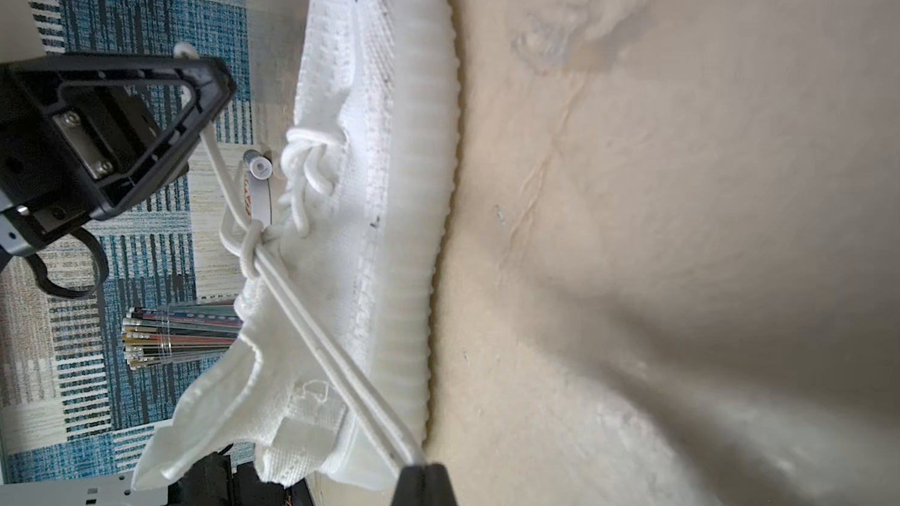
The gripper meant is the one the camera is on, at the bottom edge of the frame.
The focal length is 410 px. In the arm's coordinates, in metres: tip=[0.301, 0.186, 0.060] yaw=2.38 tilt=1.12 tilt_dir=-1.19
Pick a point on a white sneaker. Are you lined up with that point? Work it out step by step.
White sneaker: pixel (366, 159)
Where the gripper would land if it went straight down: (561, 443)
Gap right in the picture ~ -0.065 m
Gap up in the picture ~ 0.081 m
Picture right, in the arm's axes = (cos(yaw), sin(yaw)) = (cos(2.38), sin(2.38)) = (-0.724, 0.690)
Picture up, in the arm's axes = (-sin(yaw), cos(yaw)) = (-0.690, -0.724)
Move = gap right * picture right + gap up * picture up = -0.065 * (-0.724, 0.690) + 0.081 * (-0.690, -0.724) = (-0.009, -0.103) m
New position = tip + move = (0.301, 0.186) + (-0.009, -0.103) = (0.292, 0.083) m
Distance to move = sqrt((-0.009)**2 + (-0.103)**2) = 0.103 m
Lined up (within 0.02 m)? 0.103 >= 0.02, so no
